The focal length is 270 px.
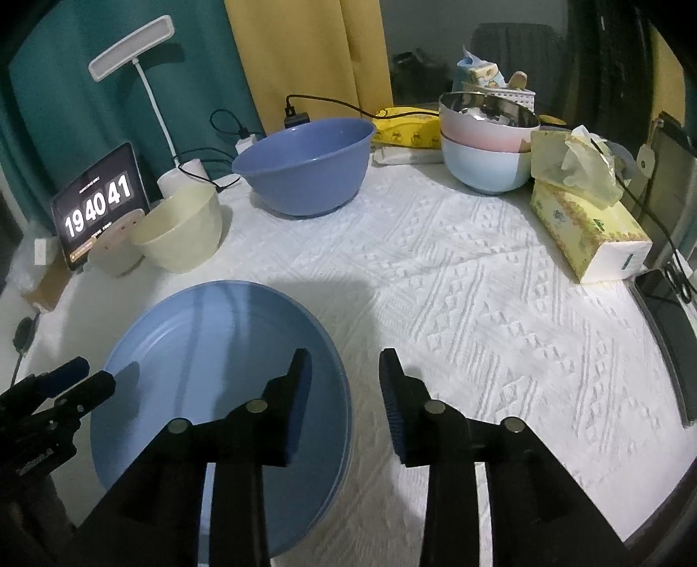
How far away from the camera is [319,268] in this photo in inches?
9.36

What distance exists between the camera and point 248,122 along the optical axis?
396mm

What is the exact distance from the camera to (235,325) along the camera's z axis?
0.558 ft

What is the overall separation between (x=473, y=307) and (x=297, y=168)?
181 millimetres

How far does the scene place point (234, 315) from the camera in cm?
17.2

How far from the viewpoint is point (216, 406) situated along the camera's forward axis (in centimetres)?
13.3

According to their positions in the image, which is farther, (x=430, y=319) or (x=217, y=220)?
(x=217, y=220)

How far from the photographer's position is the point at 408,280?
209 millimetres

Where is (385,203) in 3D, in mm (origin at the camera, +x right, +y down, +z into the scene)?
(46, -92, 292)

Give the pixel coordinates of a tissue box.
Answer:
[588,227]

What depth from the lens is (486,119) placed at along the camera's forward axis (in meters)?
0.240

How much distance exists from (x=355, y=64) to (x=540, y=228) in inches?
13.60

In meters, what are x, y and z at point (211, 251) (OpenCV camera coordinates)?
(-0.153, -0.038, 0.281)

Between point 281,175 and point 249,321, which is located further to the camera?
point 281,175

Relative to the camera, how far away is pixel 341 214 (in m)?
0.291

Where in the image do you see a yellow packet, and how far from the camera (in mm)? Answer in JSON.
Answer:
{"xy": [405, 127], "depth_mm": 324}

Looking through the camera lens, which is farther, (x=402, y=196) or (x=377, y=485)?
(x=402, y=196)

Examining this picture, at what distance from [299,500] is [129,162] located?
0.563m

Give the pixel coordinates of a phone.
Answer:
(667, 323)

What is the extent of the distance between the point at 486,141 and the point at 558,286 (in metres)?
0.148
